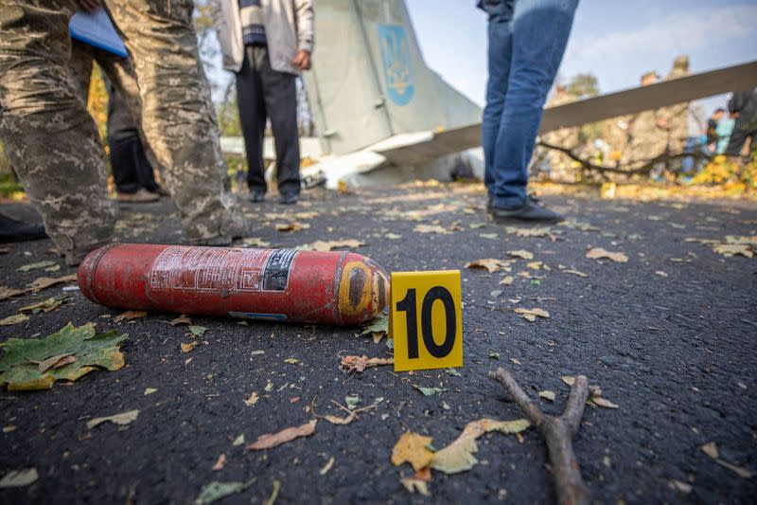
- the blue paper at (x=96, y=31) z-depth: 4.6 ft
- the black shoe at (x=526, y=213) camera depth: 5.0 ft
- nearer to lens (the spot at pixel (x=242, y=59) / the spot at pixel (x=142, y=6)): The spot at pixel (x=142, y=6)
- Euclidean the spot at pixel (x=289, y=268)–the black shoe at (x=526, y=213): 3.3 ft
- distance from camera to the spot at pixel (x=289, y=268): 2.5 ft
